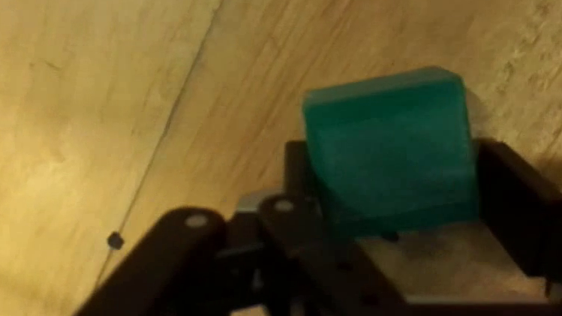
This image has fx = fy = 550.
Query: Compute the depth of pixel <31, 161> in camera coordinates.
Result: approx. 18.5 cm
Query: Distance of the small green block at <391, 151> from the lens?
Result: approx. 14.2 cm
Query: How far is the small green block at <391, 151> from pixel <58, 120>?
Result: approx. 10.9 cm
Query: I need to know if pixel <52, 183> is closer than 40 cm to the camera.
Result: yes
